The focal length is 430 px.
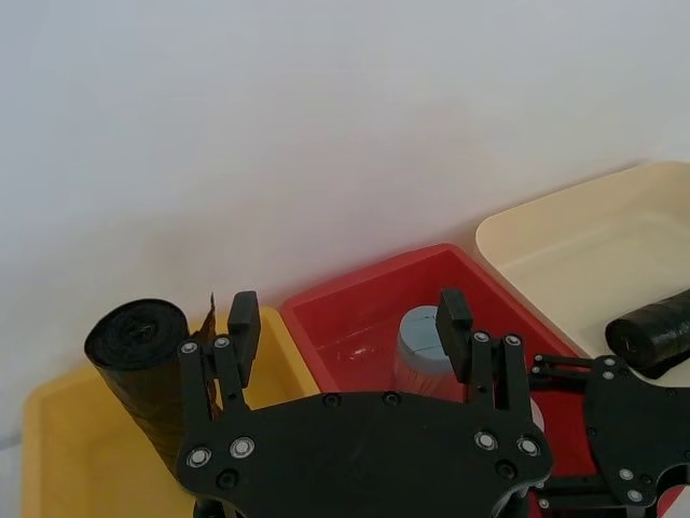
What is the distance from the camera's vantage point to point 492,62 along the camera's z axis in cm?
34.5

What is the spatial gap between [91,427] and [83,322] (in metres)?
0.084

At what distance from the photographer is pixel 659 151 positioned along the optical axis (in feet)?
1.809

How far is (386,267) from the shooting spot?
399mm

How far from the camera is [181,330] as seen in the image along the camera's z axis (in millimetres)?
210

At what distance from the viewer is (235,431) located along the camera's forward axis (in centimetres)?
10.9

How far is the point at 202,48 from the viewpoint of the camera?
0.239 m

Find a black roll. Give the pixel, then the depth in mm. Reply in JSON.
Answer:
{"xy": [652, 331], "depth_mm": 388}

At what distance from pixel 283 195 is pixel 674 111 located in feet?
1.665

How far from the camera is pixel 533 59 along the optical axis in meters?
0.364

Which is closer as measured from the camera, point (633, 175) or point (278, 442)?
point (278, 442)

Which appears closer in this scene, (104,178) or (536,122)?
(104,178)

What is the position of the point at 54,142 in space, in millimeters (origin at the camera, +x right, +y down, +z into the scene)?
(-157, -64, 228)

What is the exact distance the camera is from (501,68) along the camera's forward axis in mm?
353

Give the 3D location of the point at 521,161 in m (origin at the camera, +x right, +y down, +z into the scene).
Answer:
(0.183, -0.103, 0.436)

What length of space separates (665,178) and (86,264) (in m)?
0.655

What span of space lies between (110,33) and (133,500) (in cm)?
29.6

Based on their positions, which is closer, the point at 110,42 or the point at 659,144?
the point at 110,42
